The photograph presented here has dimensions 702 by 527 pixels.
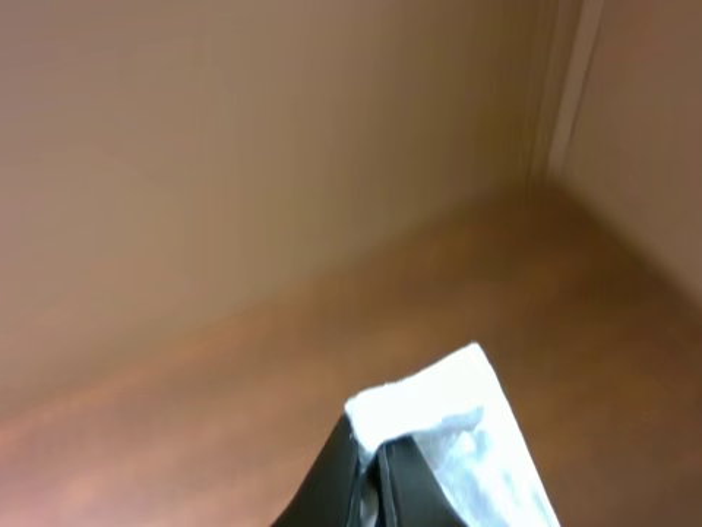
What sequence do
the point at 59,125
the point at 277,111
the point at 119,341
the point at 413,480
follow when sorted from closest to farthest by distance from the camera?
1. the point at 413,480
2. the point at 59,125
3. the point at 277,111
4. the point at 119,341

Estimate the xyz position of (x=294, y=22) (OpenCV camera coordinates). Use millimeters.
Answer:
(-54, -234, 461)

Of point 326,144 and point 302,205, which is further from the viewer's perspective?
point 302,205

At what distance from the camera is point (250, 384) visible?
634 mm

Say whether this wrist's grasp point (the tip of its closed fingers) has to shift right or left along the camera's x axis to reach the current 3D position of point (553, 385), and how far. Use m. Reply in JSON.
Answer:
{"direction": "right", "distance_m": 0.232}

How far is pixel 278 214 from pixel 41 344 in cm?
35.4

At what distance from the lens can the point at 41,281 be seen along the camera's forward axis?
56.1 centimetres

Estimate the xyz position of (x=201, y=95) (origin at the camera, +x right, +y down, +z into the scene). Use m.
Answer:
(-0.149, -0.168, 0.477)

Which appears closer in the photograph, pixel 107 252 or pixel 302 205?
pixel 107 252

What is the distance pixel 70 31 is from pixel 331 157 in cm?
29.2

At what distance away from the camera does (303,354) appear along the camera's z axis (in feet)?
2.113

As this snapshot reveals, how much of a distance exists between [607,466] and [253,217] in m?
0.492

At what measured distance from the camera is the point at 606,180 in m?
0.657

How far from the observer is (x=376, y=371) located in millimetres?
604

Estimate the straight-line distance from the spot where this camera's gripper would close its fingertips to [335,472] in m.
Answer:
0.029

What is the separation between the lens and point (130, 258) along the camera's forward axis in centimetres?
58.6

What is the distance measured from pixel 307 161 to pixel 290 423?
32.3cm

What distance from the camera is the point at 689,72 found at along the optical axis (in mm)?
483

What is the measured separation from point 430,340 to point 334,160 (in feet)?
0.858

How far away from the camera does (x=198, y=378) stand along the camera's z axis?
659 millimetres

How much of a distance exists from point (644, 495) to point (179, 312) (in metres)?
0.602

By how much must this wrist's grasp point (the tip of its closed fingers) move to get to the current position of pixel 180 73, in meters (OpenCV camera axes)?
(-0.165, -0.215, 0.361)

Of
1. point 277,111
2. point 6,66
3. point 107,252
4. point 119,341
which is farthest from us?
point 119,341

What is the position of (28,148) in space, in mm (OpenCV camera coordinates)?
(-303, -108, 452)

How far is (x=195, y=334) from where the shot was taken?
70.7 cm

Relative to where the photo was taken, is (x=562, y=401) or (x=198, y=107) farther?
(x=562, y=401)

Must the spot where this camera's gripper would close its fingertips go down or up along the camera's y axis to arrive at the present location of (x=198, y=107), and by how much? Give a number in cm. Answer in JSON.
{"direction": "up", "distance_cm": 19.3}
